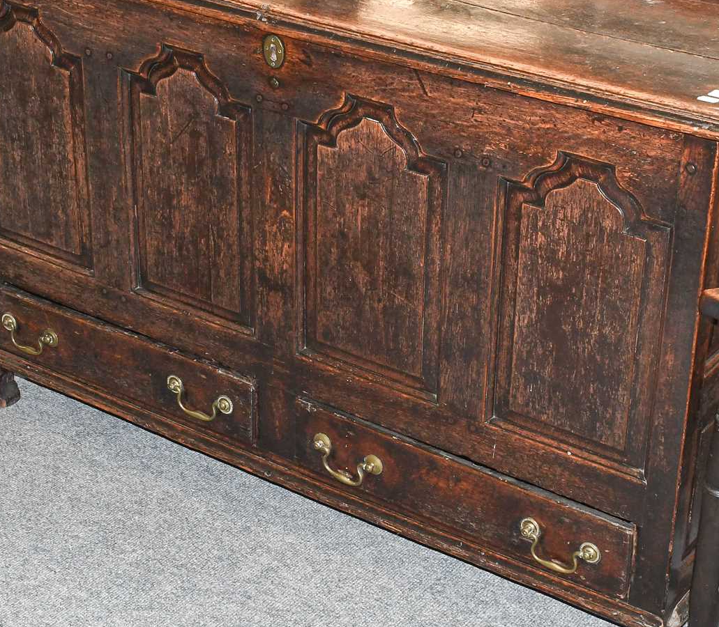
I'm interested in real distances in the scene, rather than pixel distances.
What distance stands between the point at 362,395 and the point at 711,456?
24.6 inches

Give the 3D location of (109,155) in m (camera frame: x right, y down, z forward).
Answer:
(-0.44, -0.28, 2.51)

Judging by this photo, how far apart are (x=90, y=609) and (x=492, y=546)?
685mm

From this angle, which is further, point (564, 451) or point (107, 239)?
point (107, 239)

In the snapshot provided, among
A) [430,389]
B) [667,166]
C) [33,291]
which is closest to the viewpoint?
[667,166]

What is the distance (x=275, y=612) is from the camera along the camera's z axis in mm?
2403

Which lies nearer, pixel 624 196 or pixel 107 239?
pixel 624 196

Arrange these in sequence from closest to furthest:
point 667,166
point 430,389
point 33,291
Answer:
1. point 667,166
2. point 430,389
3. point 33,291

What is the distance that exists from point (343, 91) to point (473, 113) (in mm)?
233

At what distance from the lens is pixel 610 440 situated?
2104mm

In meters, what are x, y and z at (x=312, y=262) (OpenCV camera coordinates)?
(-0.08, -0.08, 2.33)

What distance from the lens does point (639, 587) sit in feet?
7.10

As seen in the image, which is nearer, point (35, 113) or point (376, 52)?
point (376, 52)

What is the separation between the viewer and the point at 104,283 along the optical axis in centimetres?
263

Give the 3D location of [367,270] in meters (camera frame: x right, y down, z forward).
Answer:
(0.01, -0.07, 2.27)

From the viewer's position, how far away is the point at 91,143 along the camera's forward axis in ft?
8.29

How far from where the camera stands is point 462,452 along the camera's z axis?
2270 millimetres

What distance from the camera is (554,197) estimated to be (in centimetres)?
202

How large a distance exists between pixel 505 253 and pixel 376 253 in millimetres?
237

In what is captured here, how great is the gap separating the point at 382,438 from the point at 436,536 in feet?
0.62

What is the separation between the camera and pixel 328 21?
83.3 inches

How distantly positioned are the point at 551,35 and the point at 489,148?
202mm

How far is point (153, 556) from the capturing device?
8.31 feet
